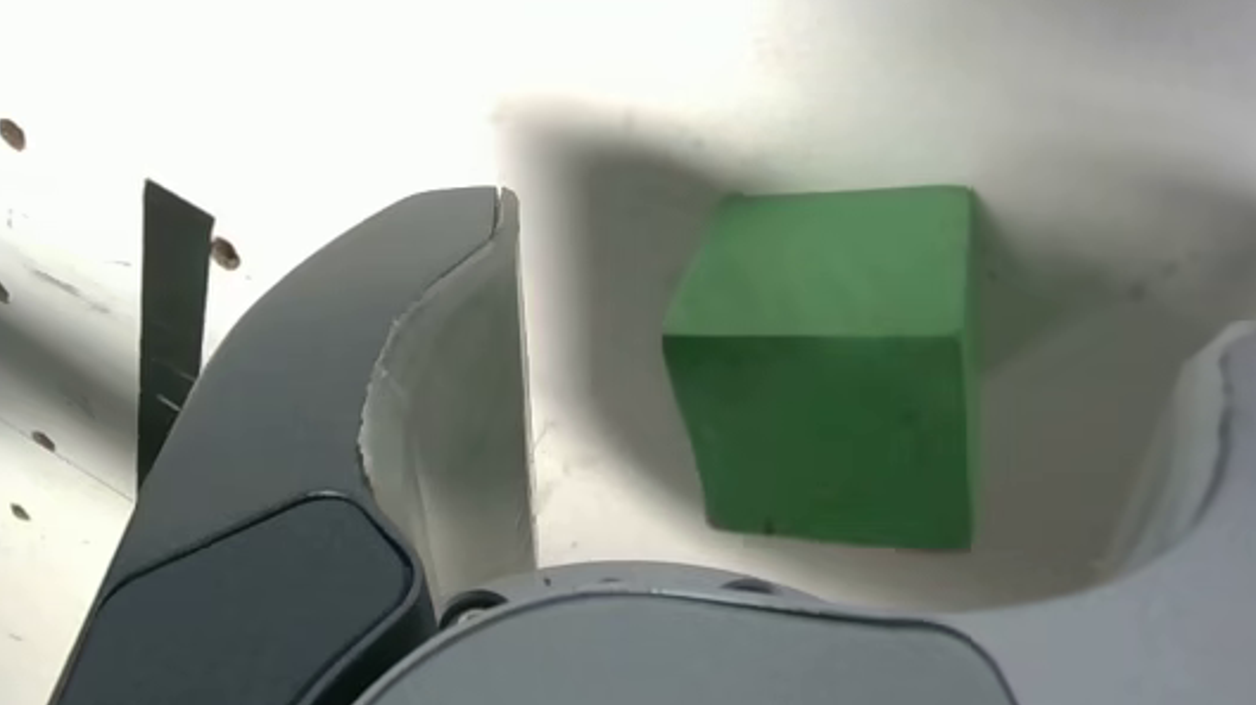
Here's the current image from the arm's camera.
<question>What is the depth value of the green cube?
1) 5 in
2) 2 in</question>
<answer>1</answer>
